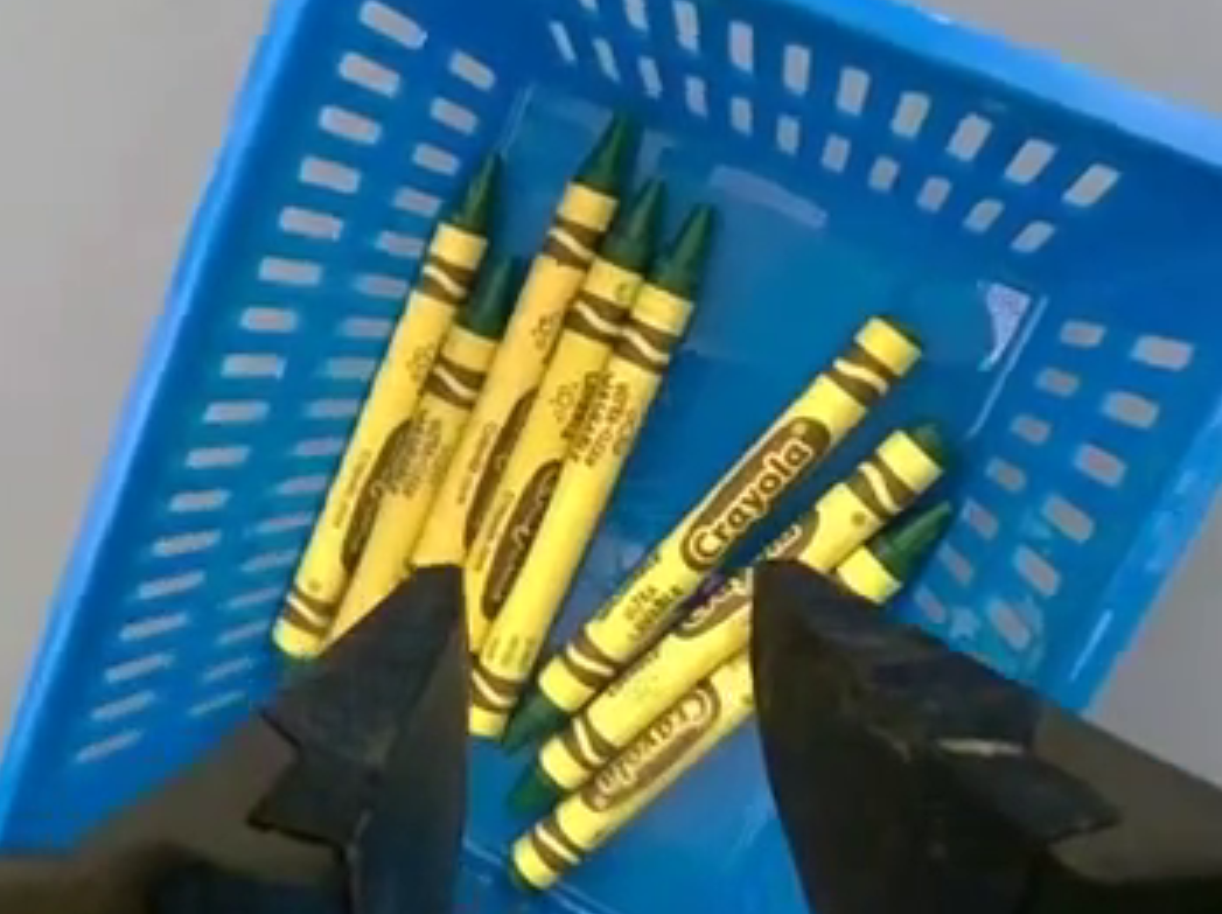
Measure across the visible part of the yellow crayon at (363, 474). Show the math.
True span ≈ 8.8 cm
Edges: (291, 652), (493, 159)
Span in pixels = √((493 - 291)² + (652 - 159)²) = 533 px
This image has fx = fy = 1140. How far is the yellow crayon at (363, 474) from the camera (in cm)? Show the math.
Distance from the camera = focal length × true span / span in pixels = 1140 × 8.8 / 533 = 18.8 cm
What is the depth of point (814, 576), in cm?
10.0
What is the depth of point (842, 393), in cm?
16.4
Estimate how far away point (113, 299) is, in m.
0.209
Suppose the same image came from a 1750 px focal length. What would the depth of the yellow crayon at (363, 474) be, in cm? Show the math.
Distance from the camera = focal length × true span / span in pixels = 1750 × 8.8 / 533 = 28.9 cm
